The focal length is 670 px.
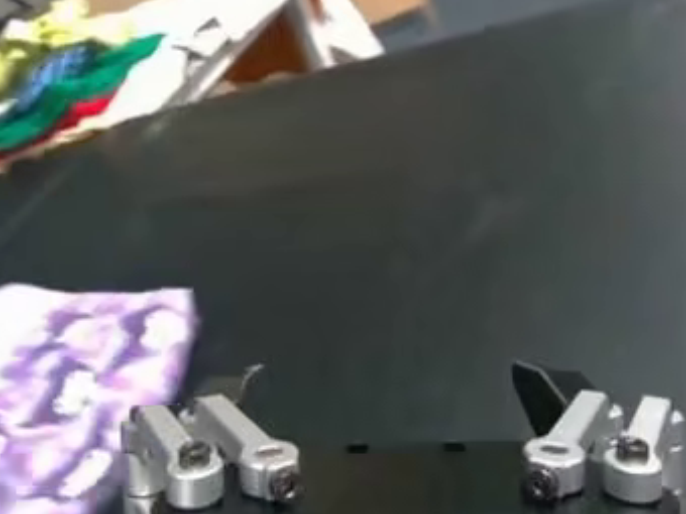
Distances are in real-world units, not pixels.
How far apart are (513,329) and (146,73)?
0.795 meters

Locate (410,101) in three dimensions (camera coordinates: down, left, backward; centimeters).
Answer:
(-13.0, -5.6, -54.6)

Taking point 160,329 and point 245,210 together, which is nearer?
point 160,329

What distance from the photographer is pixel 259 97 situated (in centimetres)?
70.4

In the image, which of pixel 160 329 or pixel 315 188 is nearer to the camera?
pixel 160 329

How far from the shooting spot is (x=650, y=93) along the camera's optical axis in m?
0.413

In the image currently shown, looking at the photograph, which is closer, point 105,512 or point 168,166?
point 105,512

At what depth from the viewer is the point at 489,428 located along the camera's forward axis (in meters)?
0.293

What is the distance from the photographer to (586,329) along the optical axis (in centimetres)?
30.7

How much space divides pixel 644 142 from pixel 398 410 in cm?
21.5

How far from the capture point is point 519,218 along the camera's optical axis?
38.3 cm

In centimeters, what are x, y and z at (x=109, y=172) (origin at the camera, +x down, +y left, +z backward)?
(-9.5, 25.9, -74.0)

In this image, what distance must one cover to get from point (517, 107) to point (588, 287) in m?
0.189

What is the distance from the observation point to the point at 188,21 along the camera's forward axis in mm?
1119

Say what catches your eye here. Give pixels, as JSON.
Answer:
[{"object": "shirt", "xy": [15, 414]}]

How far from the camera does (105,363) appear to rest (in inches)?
15.13

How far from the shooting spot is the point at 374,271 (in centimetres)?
40.8

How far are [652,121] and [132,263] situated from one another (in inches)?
16.06
